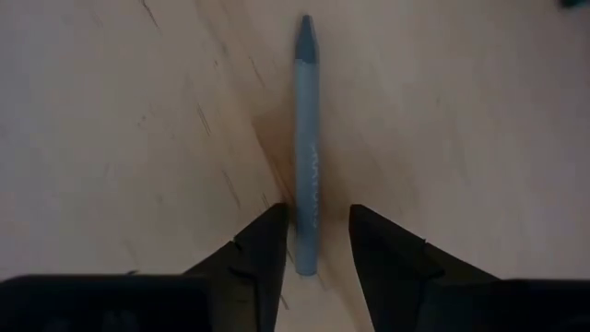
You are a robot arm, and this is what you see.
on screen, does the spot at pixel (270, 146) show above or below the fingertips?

above

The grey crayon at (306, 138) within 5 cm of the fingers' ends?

yes

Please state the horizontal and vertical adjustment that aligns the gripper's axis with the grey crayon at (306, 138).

0.7 cm left and 3.0 cm up

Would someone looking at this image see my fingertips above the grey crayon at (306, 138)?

no

